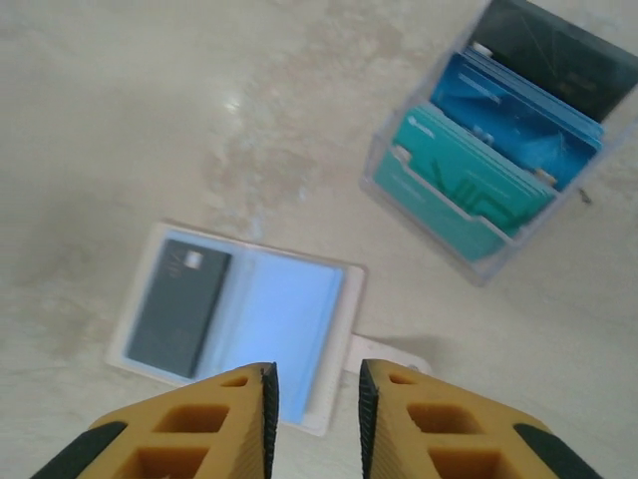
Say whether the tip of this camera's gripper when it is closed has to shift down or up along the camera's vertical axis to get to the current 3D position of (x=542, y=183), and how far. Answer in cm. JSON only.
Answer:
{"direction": "up", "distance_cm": 6.2}

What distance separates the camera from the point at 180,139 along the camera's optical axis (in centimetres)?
32.0

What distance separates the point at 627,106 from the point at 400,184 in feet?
0.516

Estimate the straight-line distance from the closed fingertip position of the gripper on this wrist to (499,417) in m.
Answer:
0.042

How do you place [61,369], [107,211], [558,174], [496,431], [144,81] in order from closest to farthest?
[496,431]
[558,174]
[61,369]
[107,211]
[144,81]

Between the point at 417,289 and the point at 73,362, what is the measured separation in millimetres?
249

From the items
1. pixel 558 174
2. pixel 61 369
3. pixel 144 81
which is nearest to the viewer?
pixel 558 174

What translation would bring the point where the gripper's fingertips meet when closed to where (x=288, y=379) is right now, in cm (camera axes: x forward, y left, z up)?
(15.2, 1.8, -5.5)

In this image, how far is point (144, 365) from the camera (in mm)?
270

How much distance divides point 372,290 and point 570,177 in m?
0.127

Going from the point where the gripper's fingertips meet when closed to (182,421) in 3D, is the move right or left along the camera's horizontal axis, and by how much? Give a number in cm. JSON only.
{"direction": "left", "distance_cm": 2.5}

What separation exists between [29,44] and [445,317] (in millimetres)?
468

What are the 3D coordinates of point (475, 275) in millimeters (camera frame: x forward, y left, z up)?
(244, -99, -24)

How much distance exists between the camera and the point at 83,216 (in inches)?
12.52

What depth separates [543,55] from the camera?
20.6cm

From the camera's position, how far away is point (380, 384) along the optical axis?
77 mm

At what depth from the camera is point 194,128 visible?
1.053ft

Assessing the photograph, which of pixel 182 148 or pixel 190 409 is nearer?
pixel 190 409

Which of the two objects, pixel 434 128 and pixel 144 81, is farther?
pixel 144 81

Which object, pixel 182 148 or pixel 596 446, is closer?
pixel 596 446

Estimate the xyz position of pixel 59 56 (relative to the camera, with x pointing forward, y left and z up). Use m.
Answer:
(0.380, 0.251, 0.176)

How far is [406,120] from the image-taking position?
233 mm

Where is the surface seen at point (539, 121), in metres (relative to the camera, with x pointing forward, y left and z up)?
(0.202, -0.116, 0.060)

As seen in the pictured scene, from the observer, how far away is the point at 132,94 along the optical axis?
1.135 ft

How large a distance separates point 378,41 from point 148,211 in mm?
225

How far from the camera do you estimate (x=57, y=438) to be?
26.7 centimetres

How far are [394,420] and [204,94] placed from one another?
32.3 cm
